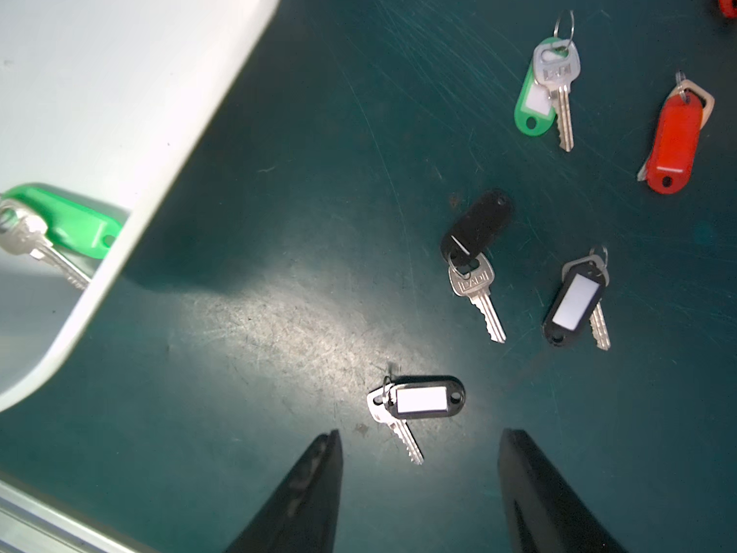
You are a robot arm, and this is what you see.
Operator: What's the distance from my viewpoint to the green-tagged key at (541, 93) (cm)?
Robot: 18 centimeters.
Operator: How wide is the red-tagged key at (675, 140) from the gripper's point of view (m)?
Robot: 0.02 meters.
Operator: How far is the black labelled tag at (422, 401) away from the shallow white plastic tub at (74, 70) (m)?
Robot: 0.25 meters.
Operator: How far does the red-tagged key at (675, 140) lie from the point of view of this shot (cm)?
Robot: 18 centimeters.
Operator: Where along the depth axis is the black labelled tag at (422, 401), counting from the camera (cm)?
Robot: 20 centimeters.
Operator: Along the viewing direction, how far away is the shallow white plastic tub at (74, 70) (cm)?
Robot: 17 centimeters.
